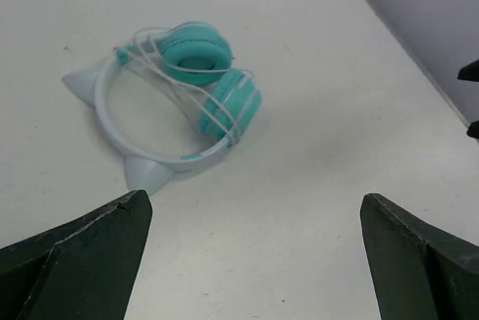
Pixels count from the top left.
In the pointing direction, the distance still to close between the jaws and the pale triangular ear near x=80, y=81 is 0.266 meters.
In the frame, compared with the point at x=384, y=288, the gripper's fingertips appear higher.
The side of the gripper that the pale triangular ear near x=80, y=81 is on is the left.
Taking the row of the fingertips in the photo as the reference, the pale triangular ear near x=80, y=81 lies above it.
